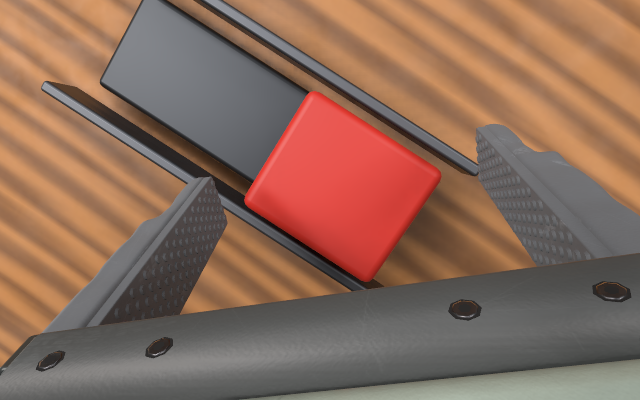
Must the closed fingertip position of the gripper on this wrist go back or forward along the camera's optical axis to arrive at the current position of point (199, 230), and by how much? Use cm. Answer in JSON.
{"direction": "back", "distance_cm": 1.8}

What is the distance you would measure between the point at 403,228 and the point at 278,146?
0.075 metres

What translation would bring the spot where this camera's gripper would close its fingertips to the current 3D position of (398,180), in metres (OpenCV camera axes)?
(0.029, -0.001, 0.031)

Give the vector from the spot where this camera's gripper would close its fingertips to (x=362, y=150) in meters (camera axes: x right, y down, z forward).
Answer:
(0.011, -0.015, 0.030)

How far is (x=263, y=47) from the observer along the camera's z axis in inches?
11.62

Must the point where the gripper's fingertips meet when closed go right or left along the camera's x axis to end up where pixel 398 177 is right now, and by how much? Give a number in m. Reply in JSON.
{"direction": "right", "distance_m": 0.029}

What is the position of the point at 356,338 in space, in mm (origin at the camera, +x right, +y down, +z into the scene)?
(5, 21, 66)

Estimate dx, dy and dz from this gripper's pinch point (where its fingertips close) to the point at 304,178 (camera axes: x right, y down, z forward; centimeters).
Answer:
(-1.8, -0.2, 3.5)

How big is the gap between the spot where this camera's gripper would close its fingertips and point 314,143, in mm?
39

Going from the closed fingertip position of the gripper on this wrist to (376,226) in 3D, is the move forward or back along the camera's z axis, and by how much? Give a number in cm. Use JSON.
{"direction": "forward", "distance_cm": 3.4}

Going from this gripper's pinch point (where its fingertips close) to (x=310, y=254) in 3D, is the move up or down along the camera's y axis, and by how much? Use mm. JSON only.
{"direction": "down", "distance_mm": 41}

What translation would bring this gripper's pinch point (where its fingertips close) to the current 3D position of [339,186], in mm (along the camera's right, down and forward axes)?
(0, 2, 34)

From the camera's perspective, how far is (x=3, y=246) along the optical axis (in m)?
0.330

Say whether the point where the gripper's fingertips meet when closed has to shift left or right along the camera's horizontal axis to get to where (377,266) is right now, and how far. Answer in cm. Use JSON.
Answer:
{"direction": "right", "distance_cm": 1.9}

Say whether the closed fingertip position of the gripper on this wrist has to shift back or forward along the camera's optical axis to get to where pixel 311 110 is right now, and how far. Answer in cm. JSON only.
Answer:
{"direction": "forward", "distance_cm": 3.0}

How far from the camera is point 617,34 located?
0.275 m

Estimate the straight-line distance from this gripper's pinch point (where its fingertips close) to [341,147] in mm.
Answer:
35

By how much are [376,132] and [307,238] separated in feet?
0.209

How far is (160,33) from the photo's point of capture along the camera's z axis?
0.903 feet

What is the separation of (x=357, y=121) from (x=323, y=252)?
6.8 cm
